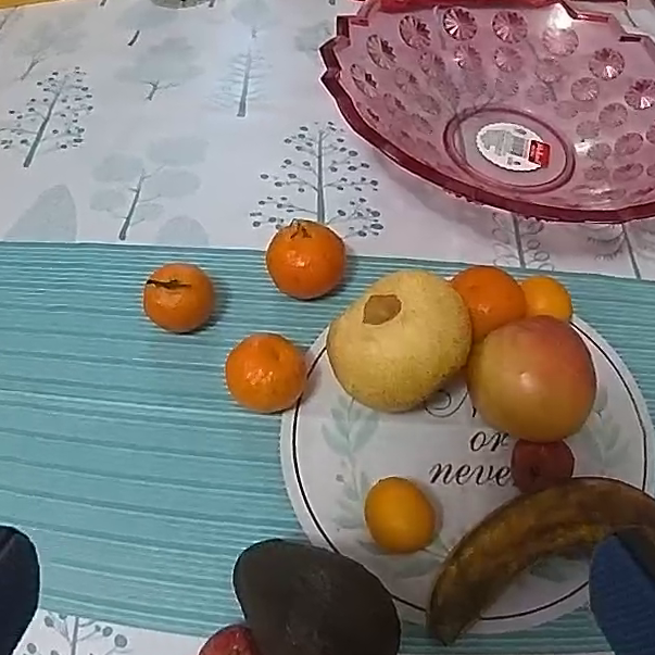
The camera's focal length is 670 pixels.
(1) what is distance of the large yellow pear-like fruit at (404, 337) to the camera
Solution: Around 30.6 cm.
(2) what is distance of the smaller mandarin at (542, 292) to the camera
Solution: Around 35.8 cm.
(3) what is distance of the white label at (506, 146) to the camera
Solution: Around 46.0 cm.
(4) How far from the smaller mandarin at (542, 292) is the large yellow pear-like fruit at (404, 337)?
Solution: About 10.4 cm.
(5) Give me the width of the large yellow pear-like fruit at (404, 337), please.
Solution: 7.1 cm wide.
